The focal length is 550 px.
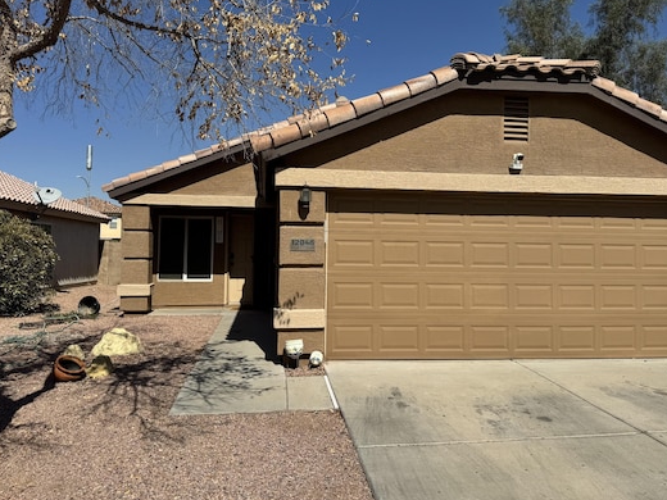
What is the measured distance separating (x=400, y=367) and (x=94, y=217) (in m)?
18.4

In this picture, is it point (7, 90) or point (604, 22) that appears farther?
point (604, 22)

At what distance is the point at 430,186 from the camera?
7.67 m

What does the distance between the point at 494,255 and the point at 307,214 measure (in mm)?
2793

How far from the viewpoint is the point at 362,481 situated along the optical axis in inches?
164

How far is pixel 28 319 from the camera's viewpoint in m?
12.1

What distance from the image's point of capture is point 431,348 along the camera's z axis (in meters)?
7.89

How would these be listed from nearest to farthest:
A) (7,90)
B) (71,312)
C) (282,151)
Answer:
(7,90), (282,151), (71,312)

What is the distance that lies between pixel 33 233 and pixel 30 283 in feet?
4.23

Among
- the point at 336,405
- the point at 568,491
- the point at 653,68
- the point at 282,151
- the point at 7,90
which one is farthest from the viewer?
the point at 653,68

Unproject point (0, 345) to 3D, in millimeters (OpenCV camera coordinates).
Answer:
(-5331, 1526, 8991)

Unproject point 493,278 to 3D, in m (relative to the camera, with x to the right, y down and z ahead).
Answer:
(2.31, 0.42, 7.93)

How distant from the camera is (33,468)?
436 centimetres

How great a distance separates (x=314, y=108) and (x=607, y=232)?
495cm

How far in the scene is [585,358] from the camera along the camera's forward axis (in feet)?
26.5

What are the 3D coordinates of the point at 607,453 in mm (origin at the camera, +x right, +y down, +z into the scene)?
(2307, 1710, 4644)

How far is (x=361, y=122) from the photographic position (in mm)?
7417

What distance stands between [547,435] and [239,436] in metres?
2.80

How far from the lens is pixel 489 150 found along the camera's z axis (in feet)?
25.5

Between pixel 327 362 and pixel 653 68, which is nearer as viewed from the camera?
pixel 327 362

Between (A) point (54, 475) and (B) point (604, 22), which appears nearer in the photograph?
(A) point (54, 475)

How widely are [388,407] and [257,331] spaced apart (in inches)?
207

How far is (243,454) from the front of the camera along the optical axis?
4630mm
